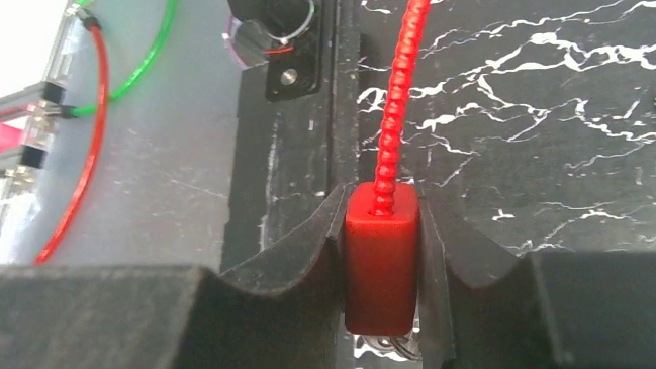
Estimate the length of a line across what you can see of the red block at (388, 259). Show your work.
Actual span ~ 1.7 cm
Edge pixels: (345, 258), (416, 260)
Span in pixels = sqrt((416 - 345)**2 + (260 - 258)**2) = 71 px
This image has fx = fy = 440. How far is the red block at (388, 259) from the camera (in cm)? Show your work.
Depth = focal length * actual span / span in pixels = 440 * 1.7 / 71 = 10.5 cm
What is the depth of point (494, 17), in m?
0.412
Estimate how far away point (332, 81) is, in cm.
47.9
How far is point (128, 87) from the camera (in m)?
0.622
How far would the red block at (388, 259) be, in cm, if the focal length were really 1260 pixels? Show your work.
Depth = focal length * actual span / span in pixels = 1260 * 1.7 / 71 = 30.2 cm
